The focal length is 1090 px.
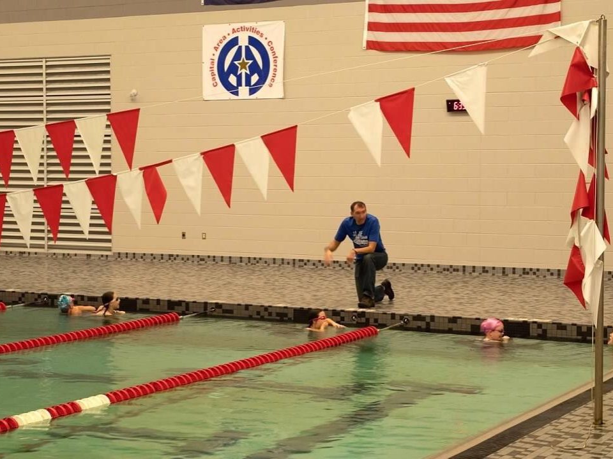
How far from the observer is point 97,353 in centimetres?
887

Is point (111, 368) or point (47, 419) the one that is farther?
point (111, 368)

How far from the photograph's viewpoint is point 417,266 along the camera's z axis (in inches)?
540

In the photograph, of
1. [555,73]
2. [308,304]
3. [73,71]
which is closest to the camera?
[308,304]

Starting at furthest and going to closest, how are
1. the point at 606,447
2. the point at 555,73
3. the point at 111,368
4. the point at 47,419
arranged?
the point at 555,73 → the point at 111,368 → the point at 47,419 → the point at 606,447

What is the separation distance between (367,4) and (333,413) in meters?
8.34

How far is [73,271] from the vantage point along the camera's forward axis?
1395cm

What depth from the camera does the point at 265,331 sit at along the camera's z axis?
9.93 meters

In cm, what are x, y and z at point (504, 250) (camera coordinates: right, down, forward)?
(240, 25, 1322)

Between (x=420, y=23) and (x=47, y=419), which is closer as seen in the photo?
(x=47, y=419)

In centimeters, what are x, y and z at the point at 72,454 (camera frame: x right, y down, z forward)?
(-118, 114, 549)

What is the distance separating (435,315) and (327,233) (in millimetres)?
4562

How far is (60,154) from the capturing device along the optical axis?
883 centimetres

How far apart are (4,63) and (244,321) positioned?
766 centimetres

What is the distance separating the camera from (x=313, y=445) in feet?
18.5

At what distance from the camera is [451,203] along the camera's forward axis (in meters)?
13.5

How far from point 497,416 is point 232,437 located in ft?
5.22

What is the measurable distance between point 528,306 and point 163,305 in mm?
3621

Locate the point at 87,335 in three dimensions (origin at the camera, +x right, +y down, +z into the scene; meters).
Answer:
(-1.95, 0.95, 9.70)

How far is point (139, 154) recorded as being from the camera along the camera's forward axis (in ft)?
50.5

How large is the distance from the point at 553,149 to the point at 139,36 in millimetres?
5990

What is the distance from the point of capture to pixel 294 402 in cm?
684

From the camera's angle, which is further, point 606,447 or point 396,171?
point 396,171
